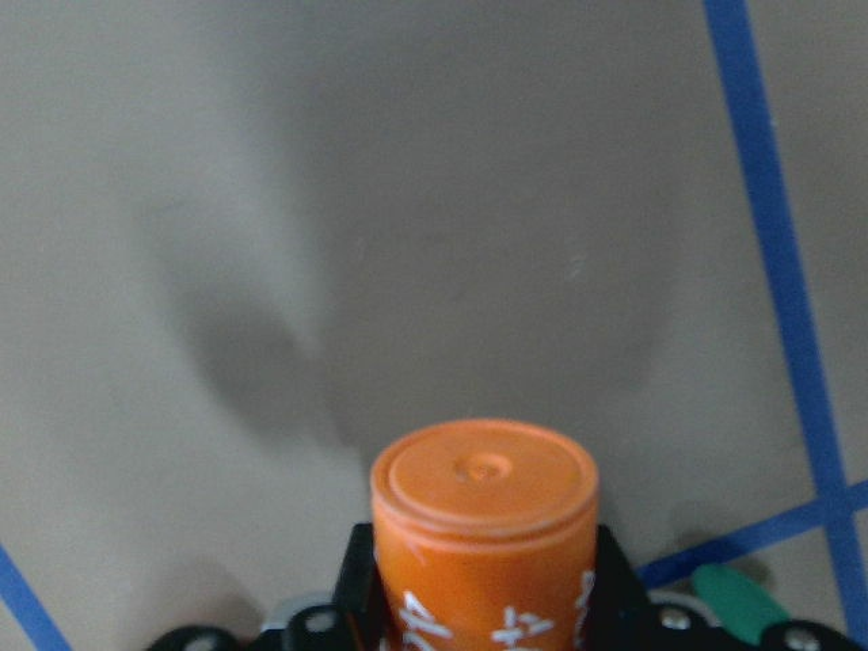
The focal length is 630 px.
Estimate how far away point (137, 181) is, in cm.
15.9
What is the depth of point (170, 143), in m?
0.157
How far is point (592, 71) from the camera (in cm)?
15.8
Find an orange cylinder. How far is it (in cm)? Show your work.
Location: (486, 502)
Edge pixels: (375, 535), (594, 535)
Size in the image = 594 - 375 = 219 px
True size: about 4.6 cm
Depth = focal length * true size / size in the image = 630 * 4.6 / 219 = 13.2 cm
